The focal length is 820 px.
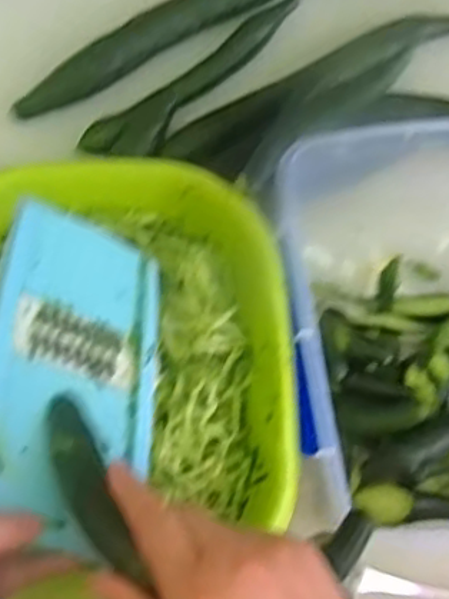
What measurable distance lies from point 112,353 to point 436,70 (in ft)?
1.460

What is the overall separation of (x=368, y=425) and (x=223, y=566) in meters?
0.303

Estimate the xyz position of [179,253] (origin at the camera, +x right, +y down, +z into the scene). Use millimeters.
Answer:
(-34, -33, 608)

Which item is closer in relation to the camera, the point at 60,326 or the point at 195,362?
the point at 60,326

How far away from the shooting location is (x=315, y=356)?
57.7 centimetres

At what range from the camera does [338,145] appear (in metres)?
0.633

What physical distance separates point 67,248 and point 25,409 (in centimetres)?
11.6

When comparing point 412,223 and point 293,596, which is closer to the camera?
point 293,596

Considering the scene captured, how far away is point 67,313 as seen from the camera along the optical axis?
48.7cm

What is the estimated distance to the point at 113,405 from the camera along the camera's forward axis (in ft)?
1.571

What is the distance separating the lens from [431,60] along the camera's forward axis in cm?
76.8

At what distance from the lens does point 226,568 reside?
0.360 m

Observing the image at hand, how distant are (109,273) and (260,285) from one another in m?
0.126

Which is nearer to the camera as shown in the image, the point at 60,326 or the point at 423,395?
the point at 60,326

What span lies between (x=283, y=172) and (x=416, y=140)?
0.358 feet

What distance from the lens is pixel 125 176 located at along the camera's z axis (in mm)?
611

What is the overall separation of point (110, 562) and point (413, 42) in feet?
1.675

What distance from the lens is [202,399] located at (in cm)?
55.7

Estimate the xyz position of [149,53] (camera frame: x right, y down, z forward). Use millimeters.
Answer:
(-68, -219, 747)

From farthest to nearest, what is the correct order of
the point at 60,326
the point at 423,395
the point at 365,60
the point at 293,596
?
the point at 365,60, the point at 423,395, the point at 60,326, the point at 293,596

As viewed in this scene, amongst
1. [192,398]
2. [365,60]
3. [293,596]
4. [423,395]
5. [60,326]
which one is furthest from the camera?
[365,60]

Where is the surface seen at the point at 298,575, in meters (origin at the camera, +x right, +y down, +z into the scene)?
(0.034, 0.128, 0.373)

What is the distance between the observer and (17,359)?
0.447 metres
